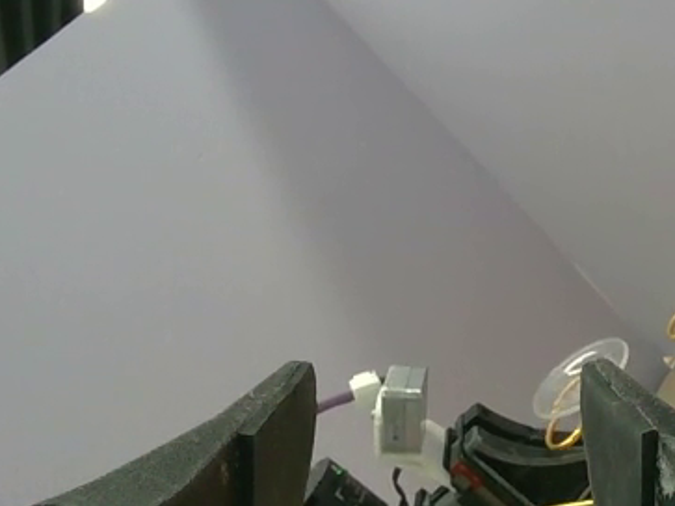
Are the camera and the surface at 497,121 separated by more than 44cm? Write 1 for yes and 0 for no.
1
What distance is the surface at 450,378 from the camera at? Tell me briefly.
The surface at 450,378 sits about 97.8cm away.
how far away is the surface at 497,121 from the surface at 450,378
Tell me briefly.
Around 35.5cm.
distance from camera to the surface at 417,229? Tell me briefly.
Approximately 102.2cm.
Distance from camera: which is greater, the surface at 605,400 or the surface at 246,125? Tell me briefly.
Farther: the surface at 246,125
